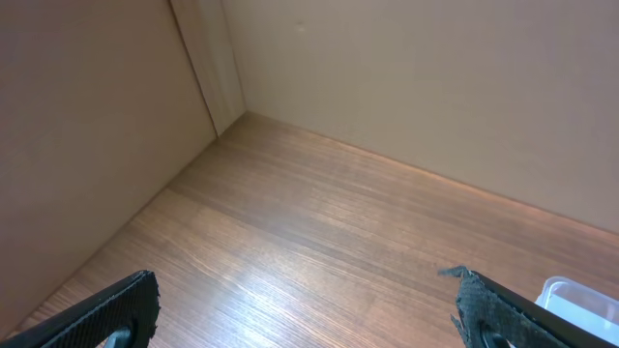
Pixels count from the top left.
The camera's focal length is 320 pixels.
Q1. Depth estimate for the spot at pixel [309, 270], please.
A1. 517 mm.

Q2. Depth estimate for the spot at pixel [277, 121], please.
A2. 782 mm.

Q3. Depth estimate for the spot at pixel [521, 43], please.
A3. 399 mm.

